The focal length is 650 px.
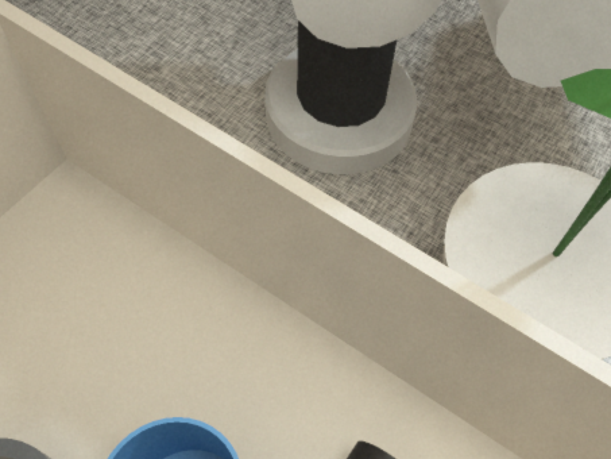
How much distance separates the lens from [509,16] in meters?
0.337

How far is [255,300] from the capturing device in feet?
1.746

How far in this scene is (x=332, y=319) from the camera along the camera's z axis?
495mm

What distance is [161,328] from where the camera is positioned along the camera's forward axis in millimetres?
518

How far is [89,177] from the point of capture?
591mm

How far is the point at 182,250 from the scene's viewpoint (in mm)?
555

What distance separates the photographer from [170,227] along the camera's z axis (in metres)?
0.566

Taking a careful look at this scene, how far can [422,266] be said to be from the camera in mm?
362

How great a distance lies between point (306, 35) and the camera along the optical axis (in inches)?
20.47
